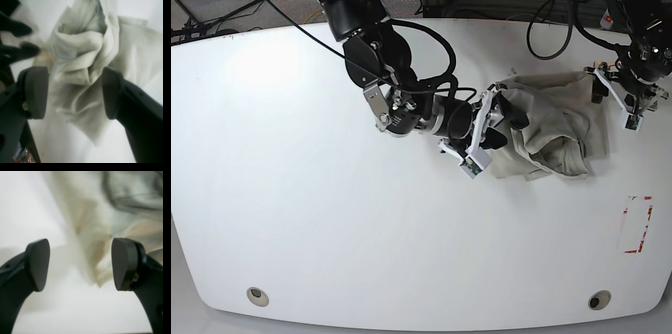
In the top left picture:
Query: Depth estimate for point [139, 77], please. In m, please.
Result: 0.202 m
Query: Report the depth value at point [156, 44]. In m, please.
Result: 0.202 m
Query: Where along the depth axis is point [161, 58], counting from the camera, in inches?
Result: 7.8 in
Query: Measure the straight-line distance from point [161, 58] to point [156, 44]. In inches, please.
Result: 0.9 in
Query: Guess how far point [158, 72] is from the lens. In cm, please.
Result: 19.7 cm
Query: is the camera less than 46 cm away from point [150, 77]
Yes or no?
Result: yes
